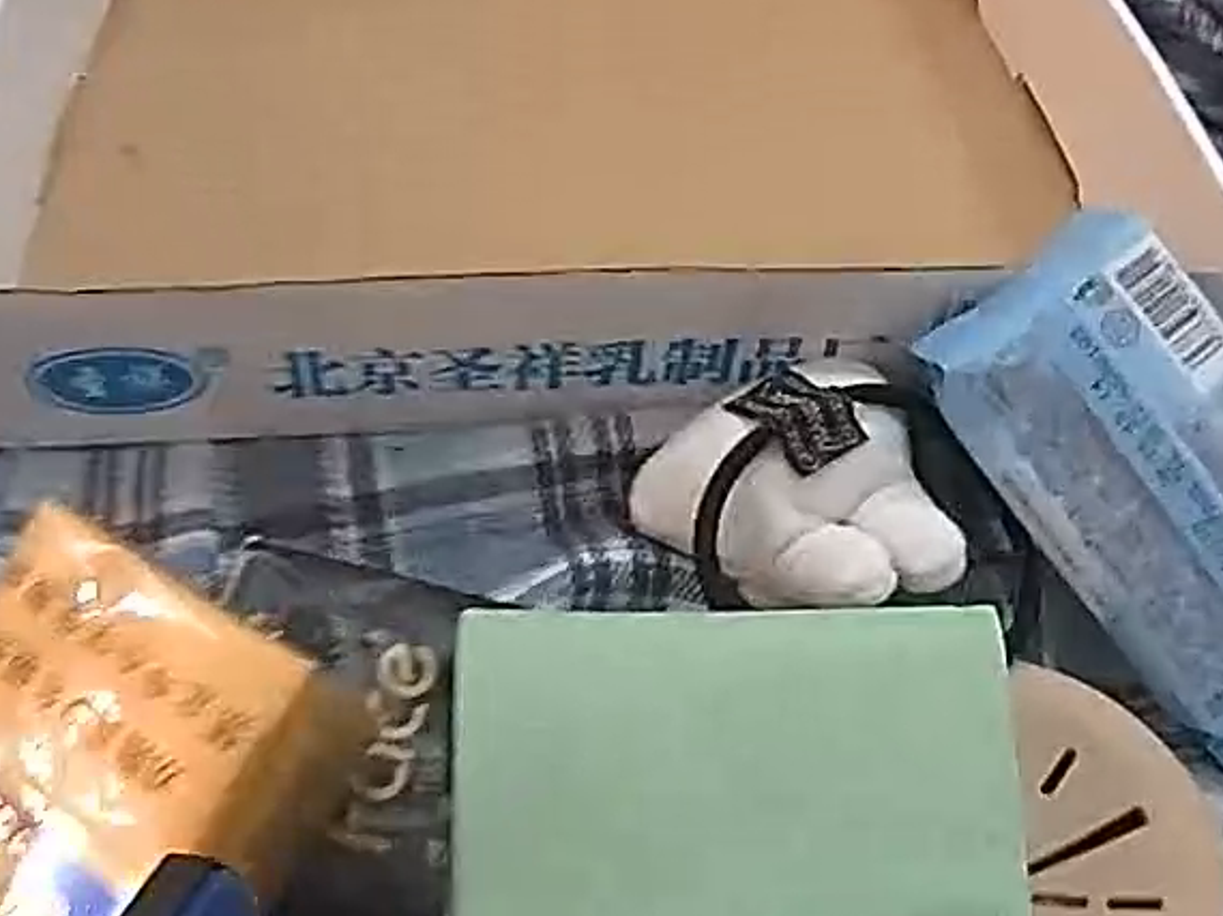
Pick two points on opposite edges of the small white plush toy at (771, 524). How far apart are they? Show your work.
True size ≈ 3.8 cm
Endpoints: (694, 561), (913, 457)
Size in the image = √((913 − 694)² + (561 − 457)²) = 242 px
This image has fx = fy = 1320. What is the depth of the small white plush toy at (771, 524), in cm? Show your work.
Depth = focal length × true size / size in the image = 1320 × 3.8 / 242 = 20.7 cm
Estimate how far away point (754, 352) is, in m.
0.215
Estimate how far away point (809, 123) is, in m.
0.291
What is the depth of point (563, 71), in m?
0.290
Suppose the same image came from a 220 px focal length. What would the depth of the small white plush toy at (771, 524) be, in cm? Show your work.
Depth = focal length × true size / size in the image = 220 × 3.8 / 242 = 3.5 cm
